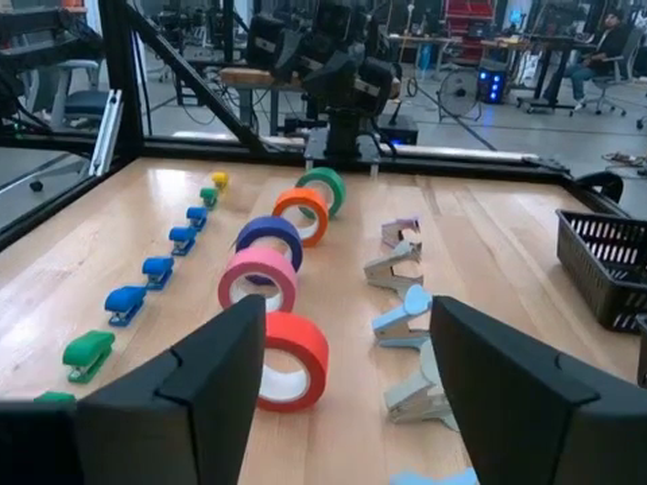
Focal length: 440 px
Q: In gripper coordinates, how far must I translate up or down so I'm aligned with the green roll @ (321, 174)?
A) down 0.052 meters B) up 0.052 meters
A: A
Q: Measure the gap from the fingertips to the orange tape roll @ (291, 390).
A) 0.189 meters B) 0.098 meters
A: A
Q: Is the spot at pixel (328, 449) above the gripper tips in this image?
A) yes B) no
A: B
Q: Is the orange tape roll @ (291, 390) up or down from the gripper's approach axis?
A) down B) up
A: A
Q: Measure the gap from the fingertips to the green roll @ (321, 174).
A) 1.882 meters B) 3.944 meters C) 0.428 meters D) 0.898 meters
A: C
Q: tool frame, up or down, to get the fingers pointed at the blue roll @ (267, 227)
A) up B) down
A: B
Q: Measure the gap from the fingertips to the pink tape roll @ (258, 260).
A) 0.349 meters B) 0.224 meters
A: B
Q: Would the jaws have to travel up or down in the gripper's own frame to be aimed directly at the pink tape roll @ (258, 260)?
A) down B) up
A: A
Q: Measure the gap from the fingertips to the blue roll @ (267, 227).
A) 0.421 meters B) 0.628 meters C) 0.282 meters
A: C
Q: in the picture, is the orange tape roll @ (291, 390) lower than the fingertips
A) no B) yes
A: B
